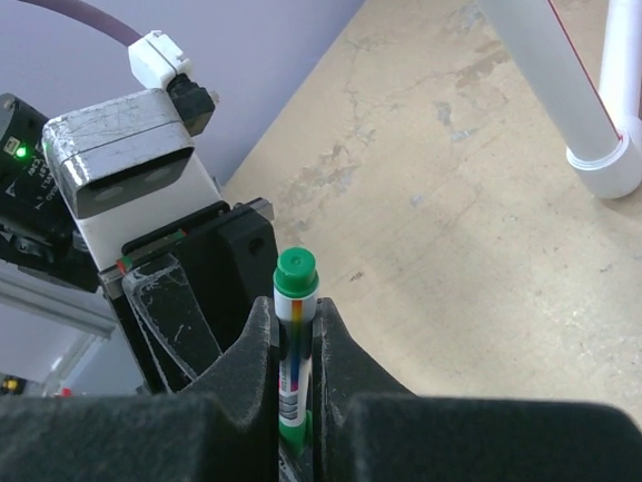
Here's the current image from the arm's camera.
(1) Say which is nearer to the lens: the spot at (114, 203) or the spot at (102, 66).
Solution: That would be the spot at (114, 203).
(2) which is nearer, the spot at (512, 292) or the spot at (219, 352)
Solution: The nearer one is the spot at (219, 352).
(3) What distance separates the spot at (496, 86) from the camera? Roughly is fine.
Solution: Depth: 43 centimetres.
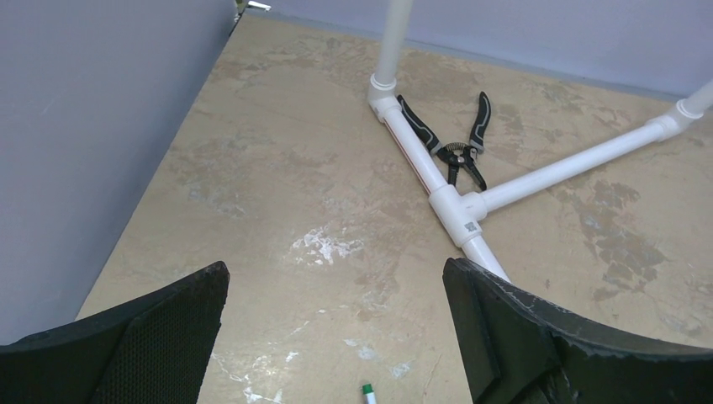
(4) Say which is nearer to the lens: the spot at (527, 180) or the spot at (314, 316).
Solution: That would be the spot at (314, 316).
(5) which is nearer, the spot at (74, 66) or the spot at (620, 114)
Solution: The nearer one is the spot at (74, 66).
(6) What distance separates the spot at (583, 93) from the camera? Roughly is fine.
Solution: Depth: 54 centimetres.
